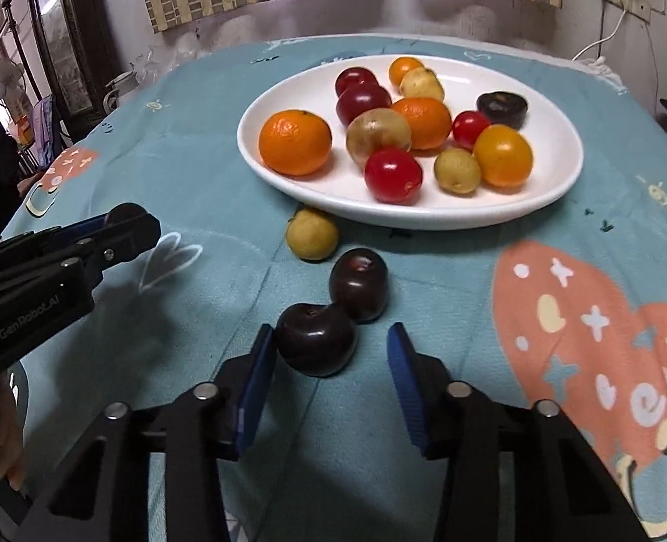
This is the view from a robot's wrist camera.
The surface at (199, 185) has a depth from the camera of 217 millimetres.
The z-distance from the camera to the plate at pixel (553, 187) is 127 millimetres.
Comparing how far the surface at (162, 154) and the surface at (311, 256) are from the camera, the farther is the surface at (162, 154).
